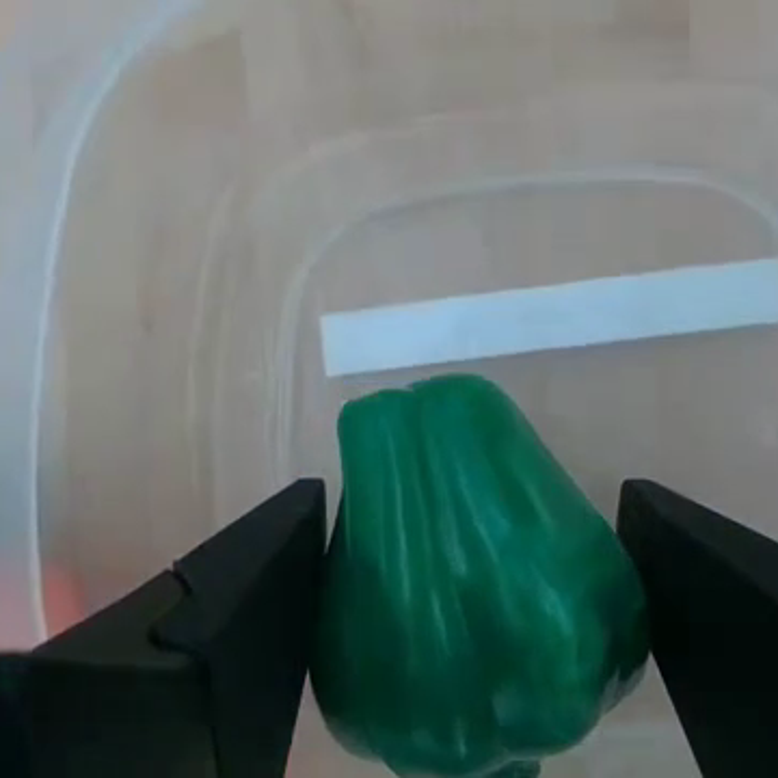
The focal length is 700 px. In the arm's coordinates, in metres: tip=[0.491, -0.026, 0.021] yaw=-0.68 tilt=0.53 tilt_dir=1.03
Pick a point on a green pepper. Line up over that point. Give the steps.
Green pepper: pixel (483, 629)
Where the gripper would land: (483, 518)
Gap right in the image ≈ -0.001 m
Gap up in the image ≈ -0.013 m
Image right, in the arm's axes = (cos(yaw), sin(yaw)) = (cos(-0.68), sin(-0.68)) = (0.778, -0.629)
Image up, in the arm's axes = (-sin(yaw), cos(yaw)) = (0.629, 0.778)
Move = gap right * image right + gap up * image up = -0.001 * (0.778, -0.629) + (-0.013) * (0.629, 0.778) = (-0.009, -0.009) m
New position = tip + move = (0.491, -0.026) + (-0.009, -0.009) = (0.482, -0.035) m
Length of the move = sqrt((-0.009)^2 + (-0.009)^2) = 0.013 m
Lined up already (within 0.02 m)? 0.013 < 0.02, so yes
